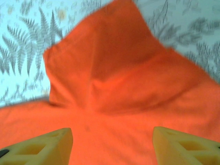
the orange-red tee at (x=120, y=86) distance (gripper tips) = 88 mm
